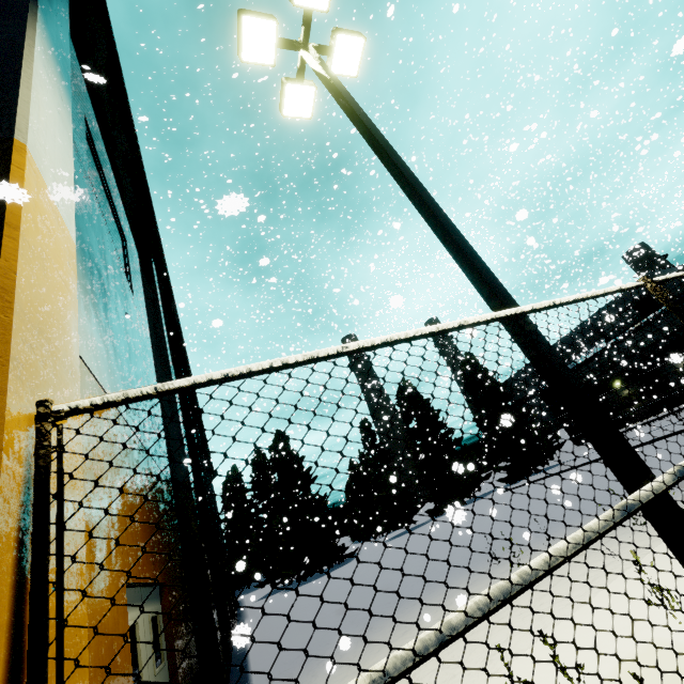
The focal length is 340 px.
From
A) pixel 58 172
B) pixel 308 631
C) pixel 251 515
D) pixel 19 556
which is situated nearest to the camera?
pixel 19 556

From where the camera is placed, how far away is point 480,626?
561 centimetres

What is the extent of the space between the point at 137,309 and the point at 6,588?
10963 millimetres

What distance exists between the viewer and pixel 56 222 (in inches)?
106

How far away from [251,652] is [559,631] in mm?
11656

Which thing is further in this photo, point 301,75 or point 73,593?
point 301,75

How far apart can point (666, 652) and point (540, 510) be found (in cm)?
1169

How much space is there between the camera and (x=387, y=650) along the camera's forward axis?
21.1 feet

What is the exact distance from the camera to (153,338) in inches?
496

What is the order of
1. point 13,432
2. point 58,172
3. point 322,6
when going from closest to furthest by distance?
point 13,432 < point 58,172 < point 322,6

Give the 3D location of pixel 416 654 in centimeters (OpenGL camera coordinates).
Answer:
(33, -137, -150)

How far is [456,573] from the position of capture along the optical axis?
956 cm

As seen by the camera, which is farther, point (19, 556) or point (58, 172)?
point (58, 172)

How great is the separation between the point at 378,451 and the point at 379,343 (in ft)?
114

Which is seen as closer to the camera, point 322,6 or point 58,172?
point 58,172

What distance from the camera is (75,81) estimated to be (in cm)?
815

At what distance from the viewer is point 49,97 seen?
3299mm

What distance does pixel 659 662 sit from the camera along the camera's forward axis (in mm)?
2955

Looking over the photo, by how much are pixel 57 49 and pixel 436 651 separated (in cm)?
679

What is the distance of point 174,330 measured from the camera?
19.6 m

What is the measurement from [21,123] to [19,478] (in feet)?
8.44

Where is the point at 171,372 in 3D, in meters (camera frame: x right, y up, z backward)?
(-6.03, -1.08, -12.10)

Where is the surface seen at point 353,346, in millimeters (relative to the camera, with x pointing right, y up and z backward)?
(78, -33, -2371)
